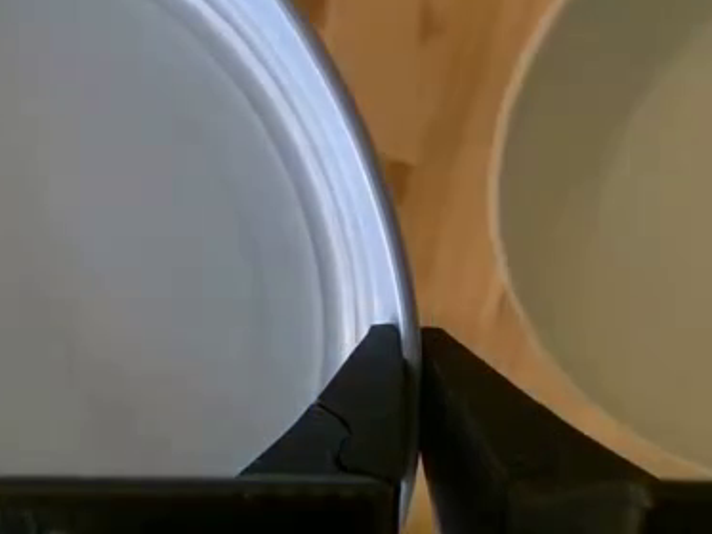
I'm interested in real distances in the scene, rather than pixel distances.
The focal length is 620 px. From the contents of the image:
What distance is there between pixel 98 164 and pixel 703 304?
20.2 cm

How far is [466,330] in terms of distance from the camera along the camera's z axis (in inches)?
9.88

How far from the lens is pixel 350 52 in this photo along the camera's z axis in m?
0.227

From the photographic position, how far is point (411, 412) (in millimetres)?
87

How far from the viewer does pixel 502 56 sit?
0.211m

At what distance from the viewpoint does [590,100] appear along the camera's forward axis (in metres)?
0.197

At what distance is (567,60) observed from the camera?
0.187m

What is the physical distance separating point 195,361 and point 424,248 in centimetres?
12.9

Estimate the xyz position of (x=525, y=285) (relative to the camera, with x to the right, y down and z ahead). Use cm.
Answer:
(5.8, 0.6, 21.0)

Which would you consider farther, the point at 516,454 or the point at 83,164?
the point at 83,164

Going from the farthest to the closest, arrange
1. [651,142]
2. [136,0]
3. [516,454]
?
[651,142] > [136,0] > [516,454]

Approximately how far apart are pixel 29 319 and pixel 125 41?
0.069 meters

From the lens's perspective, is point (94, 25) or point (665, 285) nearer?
point (94, 25)

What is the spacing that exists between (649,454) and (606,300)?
0.070 m

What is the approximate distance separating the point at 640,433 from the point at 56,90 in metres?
0.231

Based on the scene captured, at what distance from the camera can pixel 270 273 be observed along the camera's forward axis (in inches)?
4.88

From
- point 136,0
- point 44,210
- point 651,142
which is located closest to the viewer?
point 136,0

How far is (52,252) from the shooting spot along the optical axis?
5.40 inches

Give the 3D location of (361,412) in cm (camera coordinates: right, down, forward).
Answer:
(0.1, 1.7, 7.3)

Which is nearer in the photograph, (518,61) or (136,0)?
(136,0)

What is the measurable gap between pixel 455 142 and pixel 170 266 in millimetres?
130

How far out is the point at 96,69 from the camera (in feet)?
0.398

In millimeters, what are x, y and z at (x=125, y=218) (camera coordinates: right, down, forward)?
(-49, -10, 130)
